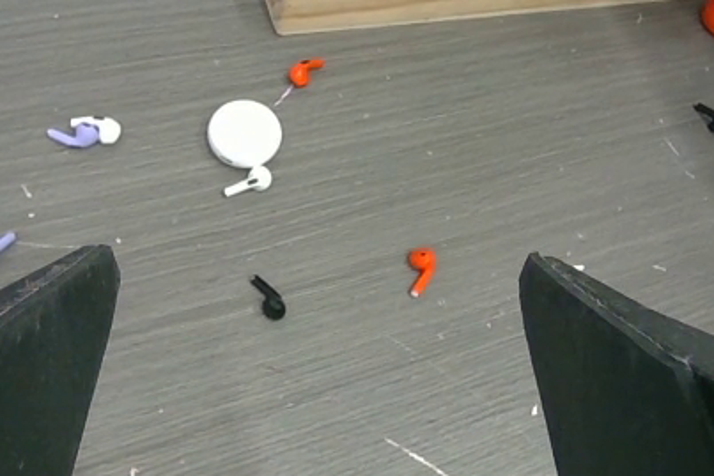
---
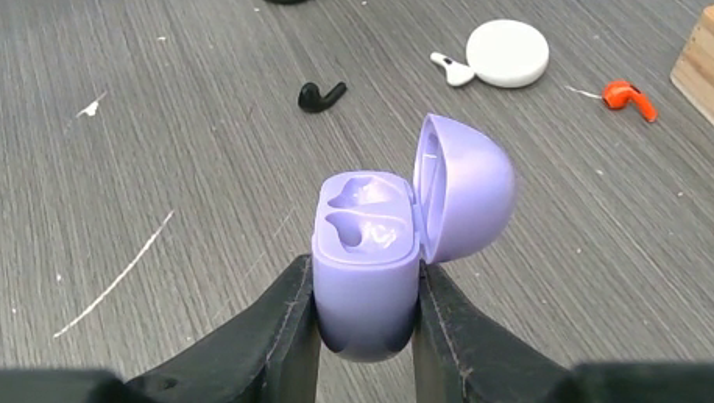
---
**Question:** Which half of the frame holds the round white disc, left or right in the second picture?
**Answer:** right

